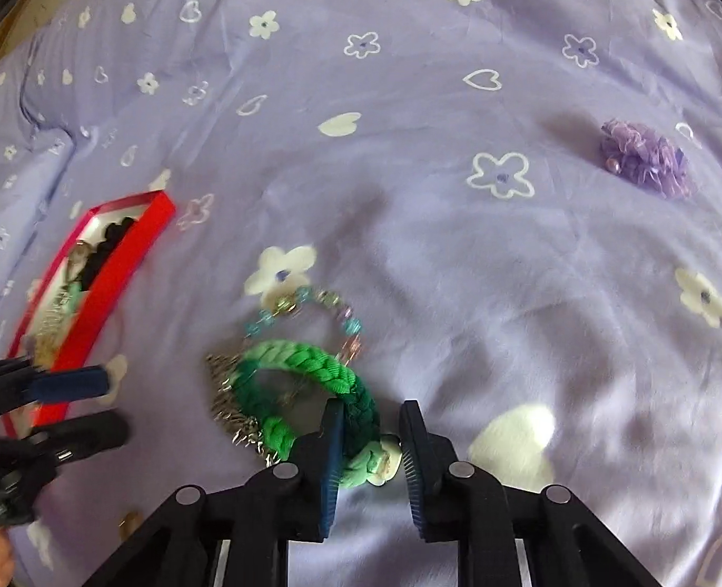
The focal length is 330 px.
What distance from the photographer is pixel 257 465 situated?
0.388ft

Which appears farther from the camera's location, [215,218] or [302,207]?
[215,218]

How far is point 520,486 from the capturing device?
0.093m

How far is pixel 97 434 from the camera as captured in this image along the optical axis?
98 millimetres

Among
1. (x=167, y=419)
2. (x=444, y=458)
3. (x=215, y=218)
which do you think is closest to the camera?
(x=444, y=458)

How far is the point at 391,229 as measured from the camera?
0.541 feet

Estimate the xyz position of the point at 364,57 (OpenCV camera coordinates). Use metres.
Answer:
(0.002, -0.264, 0.293)

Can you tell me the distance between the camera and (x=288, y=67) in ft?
1.044

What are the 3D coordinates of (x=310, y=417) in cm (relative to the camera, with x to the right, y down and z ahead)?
(-2.1, 5.0, 12.6)

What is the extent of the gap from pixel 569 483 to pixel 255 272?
0.187 metres

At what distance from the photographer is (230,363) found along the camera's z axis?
0.151 m

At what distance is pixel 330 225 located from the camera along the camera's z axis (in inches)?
7.24

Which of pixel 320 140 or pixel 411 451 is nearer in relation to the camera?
pixel 411 451

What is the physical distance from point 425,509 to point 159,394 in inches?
6.20

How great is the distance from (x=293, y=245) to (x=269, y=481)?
0.139 m

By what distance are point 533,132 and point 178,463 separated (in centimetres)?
30.9

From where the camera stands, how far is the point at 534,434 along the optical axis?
0.102 m

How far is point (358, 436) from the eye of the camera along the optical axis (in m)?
0.112

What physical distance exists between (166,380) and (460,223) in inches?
7.21

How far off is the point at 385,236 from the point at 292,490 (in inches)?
4.96

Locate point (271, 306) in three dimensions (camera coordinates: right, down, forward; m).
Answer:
(-0.047, 0.006, 0.166)

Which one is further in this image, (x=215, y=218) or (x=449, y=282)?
(x=215, y=218)

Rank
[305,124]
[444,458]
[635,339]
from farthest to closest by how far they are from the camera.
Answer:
[305,124] → [635,339] → [444,458]
